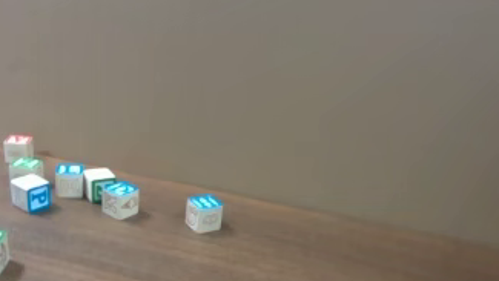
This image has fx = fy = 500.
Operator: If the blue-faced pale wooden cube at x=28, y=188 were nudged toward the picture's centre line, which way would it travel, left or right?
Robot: right
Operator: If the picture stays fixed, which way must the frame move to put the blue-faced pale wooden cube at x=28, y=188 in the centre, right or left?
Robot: left
